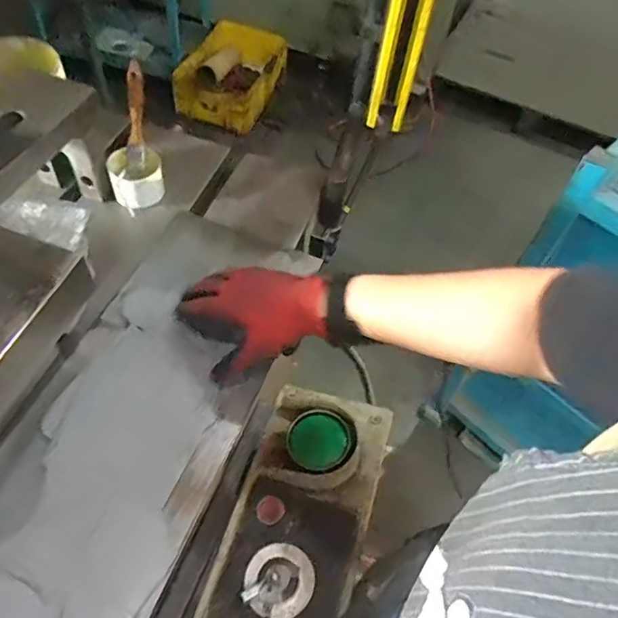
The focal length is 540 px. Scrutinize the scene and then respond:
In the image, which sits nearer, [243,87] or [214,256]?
[214,256]

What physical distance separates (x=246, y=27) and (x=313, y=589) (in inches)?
94.20

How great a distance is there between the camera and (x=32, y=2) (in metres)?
2.04

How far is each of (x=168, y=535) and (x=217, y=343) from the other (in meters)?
0.20

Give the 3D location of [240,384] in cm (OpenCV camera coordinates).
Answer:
(-7.0, 7.8, 55.6)

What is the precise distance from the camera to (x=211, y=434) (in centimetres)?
52.9

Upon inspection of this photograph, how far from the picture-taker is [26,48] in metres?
0.72

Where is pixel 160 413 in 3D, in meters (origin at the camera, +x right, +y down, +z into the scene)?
(-0.148, 0.103, 0.533)

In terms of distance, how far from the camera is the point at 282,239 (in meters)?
0.70

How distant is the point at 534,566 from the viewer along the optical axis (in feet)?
0.72

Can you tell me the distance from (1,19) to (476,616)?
8.082ft

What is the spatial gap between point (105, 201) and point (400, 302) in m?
0.46

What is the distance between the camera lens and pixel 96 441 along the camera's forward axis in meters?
0.51

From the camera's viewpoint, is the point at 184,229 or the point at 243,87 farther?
the point at 243,87

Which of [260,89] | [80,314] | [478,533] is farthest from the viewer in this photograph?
[260,89]

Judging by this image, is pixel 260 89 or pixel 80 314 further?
pixel 260 89

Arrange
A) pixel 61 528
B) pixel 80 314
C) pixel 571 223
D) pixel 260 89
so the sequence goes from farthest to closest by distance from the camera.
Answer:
pixel 260 89, pixel 571 223, pixel 80 314, pixel 61 528

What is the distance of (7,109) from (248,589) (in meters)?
0.57

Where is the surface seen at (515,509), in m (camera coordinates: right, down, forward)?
(0.096, 0.093, 0.249)

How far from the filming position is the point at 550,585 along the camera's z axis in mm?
210

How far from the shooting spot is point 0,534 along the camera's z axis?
45.5 centimetres

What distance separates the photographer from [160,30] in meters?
2.40

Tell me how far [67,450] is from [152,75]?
2063mm
